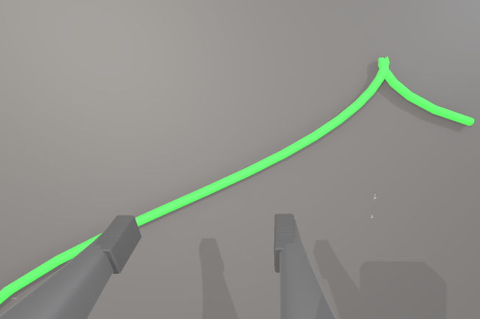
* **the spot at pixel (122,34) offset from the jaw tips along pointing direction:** 8.4 cm
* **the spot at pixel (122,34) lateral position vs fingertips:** 5.5 cm left
